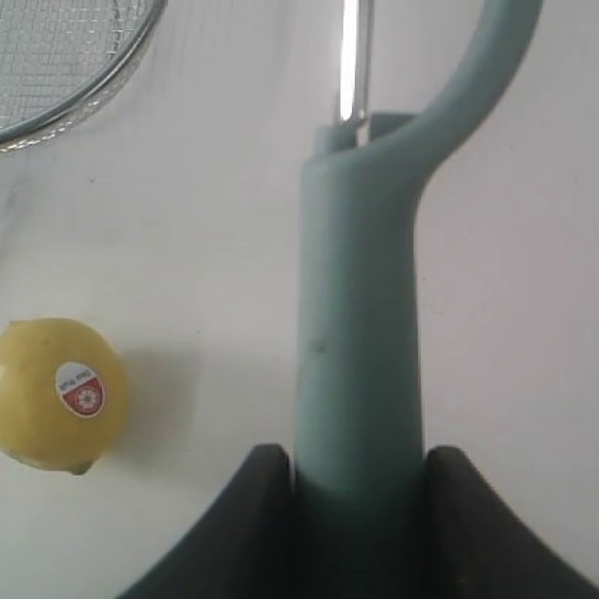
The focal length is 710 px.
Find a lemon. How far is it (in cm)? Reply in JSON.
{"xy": [50, 379], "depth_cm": 27.7}
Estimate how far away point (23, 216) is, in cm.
35.5
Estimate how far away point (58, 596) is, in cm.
30.8
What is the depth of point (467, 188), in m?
0.344
